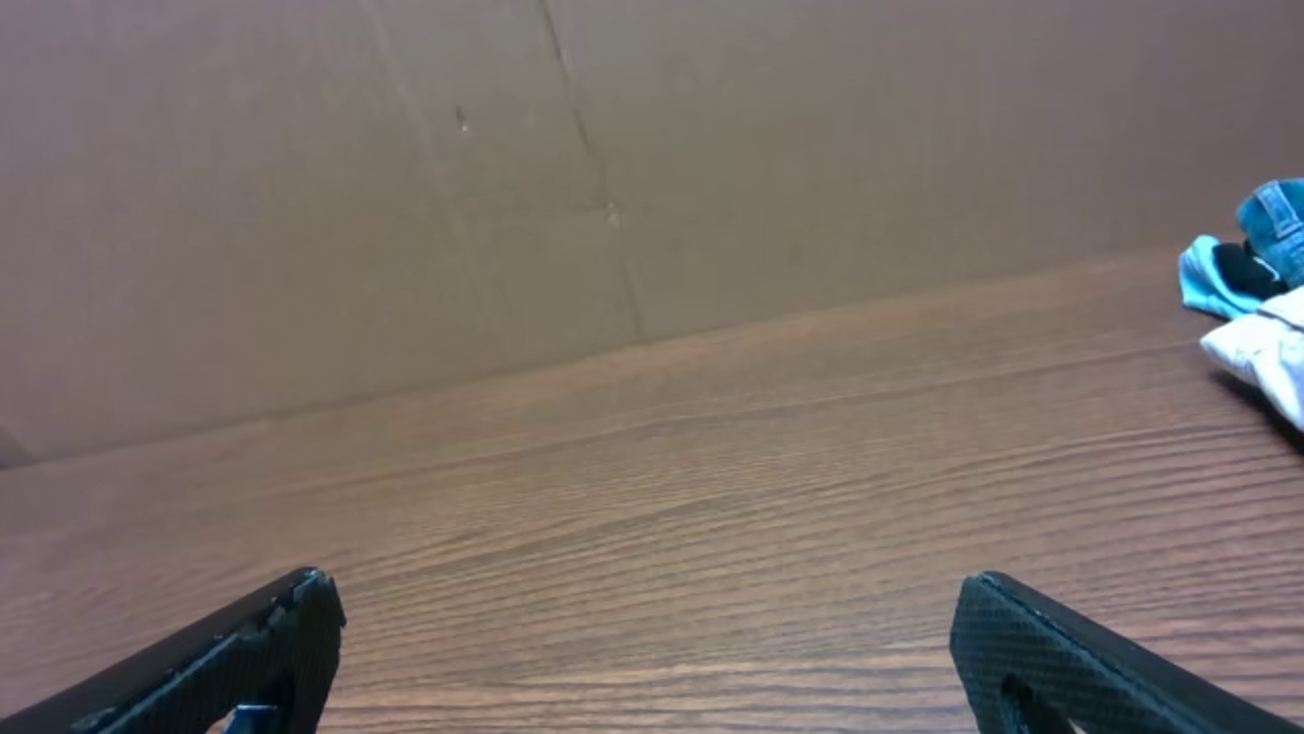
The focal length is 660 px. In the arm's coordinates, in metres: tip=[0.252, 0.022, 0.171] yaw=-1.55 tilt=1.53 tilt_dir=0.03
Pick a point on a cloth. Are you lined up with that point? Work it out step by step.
Cloth: at (1252, 345)
Where the gripper would land if lowered vertically: below the image
Error right in the image ≈ 0.291 m
Error up in the image ≈ 0.247 m
Image right, in the arm's axes = (cos(yaw), sin(yaw)) = (cos(-1.55), sin(-1.55)) = (0.021, -1.000)
Image up, in the arm's axes = (-sin(yaw), cos(yaw)) = (1.000, 0.021)
Move = error right · image right + error up · image up = 0.291 · (0.021, -1.000) + 0.247 · (1.000, 0.021) = (0.253, -0.286) m
Target = tip + move = (0.252, 0.022) + (0.253, -0.286) = (0.505, -0.264) m
Length of the move = √(0.253² + (-0.286)²) = 0.382 m
Lined up (within 0.02 m)? 0.382 ≥ 0.02, so no
